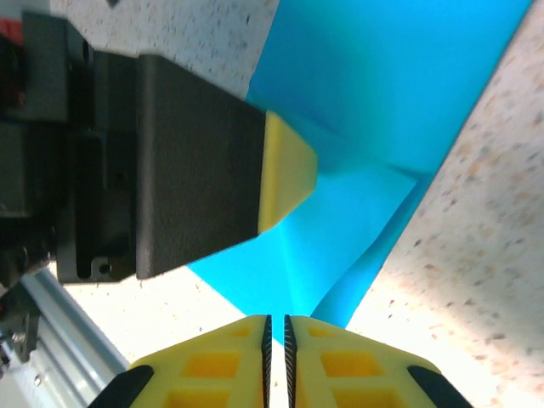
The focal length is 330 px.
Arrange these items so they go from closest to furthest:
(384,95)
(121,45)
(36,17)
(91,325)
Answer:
(36,17), (384,95), (121,45), (91,325)

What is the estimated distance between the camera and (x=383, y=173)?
0.411ft

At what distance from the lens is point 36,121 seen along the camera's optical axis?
0.075m

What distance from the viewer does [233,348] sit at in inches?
2.71

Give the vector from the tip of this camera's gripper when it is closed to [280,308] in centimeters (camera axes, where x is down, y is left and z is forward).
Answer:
(1.4, -0.2, 6.6)

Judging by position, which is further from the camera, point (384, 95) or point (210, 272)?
point (210, 272)

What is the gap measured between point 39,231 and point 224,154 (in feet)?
0.175

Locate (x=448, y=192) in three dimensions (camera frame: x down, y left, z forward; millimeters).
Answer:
(-5, -60, 113)

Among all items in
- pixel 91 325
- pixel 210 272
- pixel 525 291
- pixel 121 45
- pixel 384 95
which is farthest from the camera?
pixel 91 325

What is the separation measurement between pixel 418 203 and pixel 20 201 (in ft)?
0.380

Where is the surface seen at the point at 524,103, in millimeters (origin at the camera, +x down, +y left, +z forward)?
(-32, -76, 100)

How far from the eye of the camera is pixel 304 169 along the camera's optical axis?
0.117 meters

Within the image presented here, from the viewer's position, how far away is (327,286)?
0.141m

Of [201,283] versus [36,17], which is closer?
[36,17]

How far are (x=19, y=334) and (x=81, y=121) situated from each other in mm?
382

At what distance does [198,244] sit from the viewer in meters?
0.093

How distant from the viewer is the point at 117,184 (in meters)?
0.089

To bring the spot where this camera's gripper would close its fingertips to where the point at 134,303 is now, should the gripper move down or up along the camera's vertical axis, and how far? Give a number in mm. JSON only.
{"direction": "down", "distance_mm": 33}

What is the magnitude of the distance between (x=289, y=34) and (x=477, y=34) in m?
0.075

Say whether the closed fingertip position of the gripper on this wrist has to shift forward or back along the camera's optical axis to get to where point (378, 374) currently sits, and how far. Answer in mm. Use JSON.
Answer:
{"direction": "back", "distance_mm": 32}

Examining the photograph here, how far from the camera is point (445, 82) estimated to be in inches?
4.41

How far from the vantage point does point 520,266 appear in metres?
0.102

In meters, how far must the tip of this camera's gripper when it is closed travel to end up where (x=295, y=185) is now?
0.046

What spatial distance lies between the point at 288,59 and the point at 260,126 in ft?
0.233

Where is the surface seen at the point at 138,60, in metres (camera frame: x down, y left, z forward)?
(-0.036, 0.033, 0.082)

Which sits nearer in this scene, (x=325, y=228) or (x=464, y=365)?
(x=464, y=365)

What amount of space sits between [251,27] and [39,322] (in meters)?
0.361
